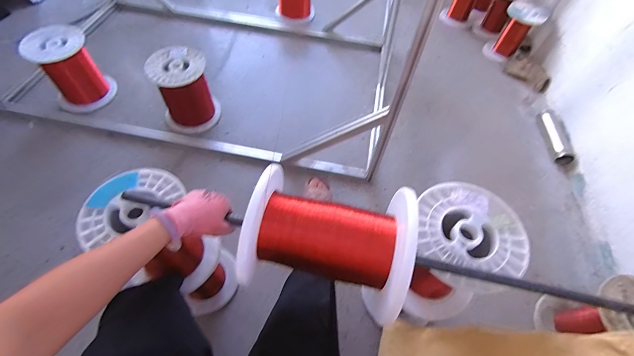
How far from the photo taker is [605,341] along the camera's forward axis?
43.3 cm

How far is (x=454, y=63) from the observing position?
152.3 centimetres

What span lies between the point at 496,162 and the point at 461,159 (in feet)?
0.418

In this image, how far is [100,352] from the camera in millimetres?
461

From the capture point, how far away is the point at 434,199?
1.887 ft

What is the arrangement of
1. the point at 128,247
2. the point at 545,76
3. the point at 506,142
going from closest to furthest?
the point at 128,247 → the point at 506,142 → the point at 545,76

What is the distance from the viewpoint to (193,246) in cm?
68.0

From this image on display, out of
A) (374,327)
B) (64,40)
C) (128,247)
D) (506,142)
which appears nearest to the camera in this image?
(128,247)

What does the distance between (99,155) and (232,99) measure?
53.2 cm

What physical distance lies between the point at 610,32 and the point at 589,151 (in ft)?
1.450

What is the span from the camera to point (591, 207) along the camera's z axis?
3.419 ft

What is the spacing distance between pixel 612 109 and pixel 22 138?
2.118m

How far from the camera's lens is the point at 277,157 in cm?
109.3

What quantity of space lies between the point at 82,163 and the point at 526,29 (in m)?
1.937

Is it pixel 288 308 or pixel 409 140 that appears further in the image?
pixel 409 140

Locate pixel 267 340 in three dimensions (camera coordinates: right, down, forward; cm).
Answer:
(-8.8, 28.8, 54.8)

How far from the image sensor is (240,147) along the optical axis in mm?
1127

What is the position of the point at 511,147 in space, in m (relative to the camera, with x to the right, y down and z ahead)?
(0.772, -0.120, 1.227)

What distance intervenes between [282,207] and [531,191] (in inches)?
41.30

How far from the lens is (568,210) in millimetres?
1082

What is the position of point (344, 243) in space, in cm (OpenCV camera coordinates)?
(4.1, 9.7, 46.0)

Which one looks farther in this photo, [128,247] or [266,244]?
[266,244]
